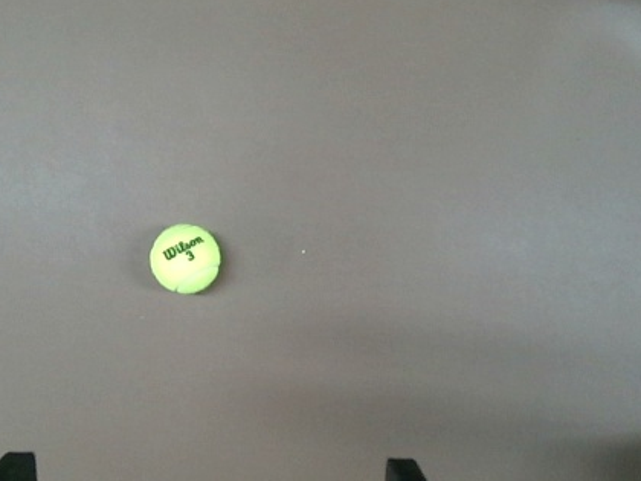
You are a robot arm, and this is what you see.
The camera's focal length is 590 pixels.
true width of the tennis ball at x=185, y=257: 68mm
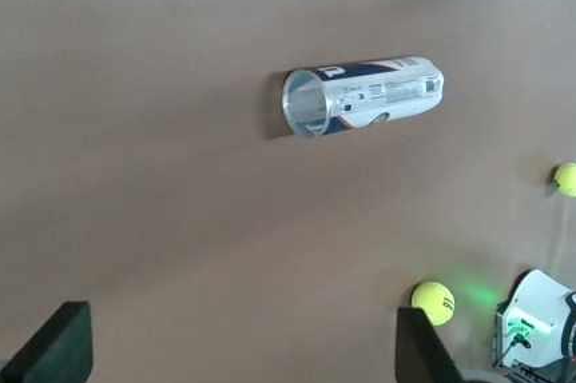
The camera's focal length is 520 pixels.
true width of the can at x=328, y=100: 72mm
